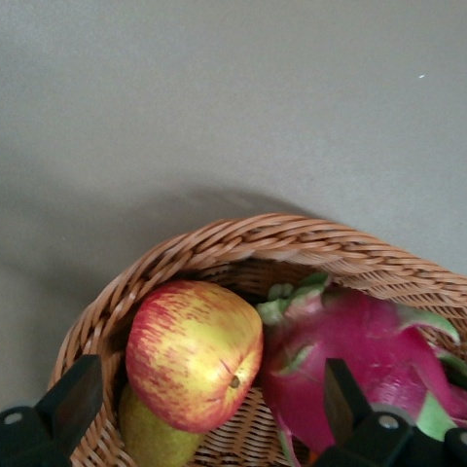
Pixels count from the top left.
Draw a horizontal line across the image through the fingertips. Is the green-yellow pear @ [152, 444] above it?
no
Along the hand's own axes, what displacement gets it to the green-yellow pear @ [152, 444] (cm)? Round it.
4 centimetres left, 6 centimetres down and 5 centimetres forward
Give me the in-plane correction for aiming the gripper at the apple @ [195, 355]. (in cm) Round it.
1 centimetre left and 1 centimetre up
